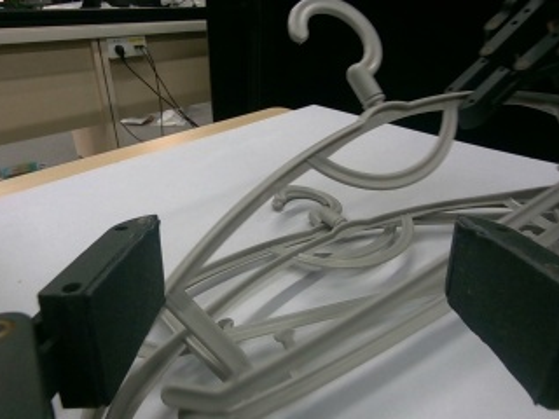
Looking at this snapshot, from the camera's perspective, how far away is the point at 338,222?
0.344 m

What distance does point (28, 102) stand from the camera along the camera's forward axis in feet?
4.862

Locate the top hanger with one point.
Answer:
(392, 112)

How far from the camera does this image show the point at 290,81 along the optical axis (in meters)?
1.448

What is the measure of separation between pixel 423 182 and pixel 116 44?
1.538 meters

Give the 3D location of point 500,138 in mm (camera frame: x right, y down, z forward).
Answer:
(525, -168, 902)

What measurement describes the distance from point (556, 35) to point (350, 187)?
0.759 feet

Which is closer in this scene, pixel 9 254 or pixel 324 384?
pixel 324 384

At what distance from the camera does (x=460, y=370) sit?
23.0 centimetres

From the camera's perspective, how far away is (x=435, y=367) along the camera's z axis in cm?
23.2

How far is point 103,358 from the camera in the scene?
0.067 metres

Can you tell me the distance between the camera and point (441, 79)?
1003 millimetres

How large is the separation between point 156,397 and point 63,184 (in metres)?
0.311

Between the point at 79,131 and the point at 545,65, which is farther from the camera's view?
the point at 79,131

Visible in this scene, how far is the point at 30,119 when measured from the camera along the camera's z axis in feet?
4.981

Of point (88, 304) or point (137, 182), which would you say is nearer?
point (88, 304)

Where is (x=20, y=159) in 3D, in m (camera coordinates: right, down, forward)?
(-1.389, -0.267, 1.997)

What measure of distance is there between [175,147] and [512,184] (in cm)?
43.3
